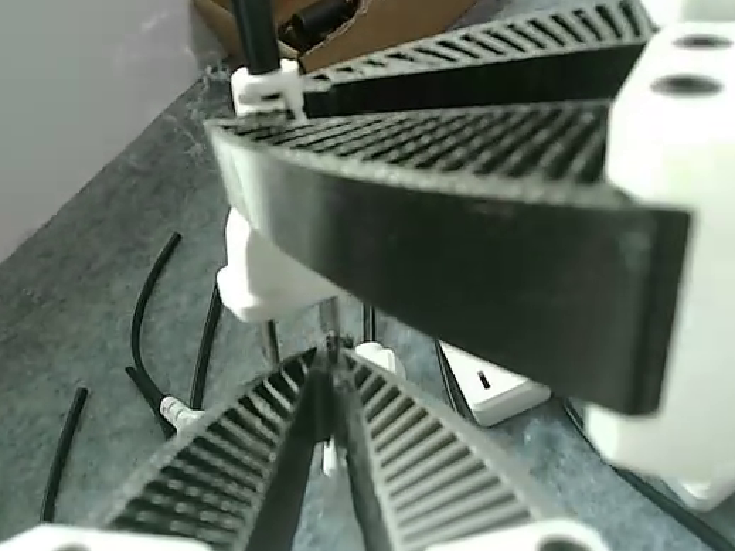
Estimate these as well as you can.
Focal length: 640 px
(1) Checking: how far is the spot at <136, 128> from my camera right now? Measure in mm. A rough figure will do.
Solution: roughly 448 mm
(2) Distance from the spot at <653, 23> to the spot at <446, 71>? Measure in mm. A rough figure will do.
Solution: roughly 26 mm
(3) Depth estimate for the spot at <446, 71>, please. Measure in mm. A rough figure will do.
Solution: roughly 86 mm
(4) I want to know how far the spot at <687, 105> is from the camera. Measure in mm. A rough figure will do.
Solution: roughly 46 mm
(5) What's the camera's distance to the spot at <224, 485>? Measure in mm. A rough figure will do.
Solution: roughly 91 mm
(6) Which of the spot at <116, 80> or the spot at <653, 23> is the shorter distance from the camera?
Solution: the spot at <653, 23>
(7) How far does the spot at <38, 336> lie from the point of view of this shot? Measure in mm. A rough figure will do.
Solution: roughly 370 mm
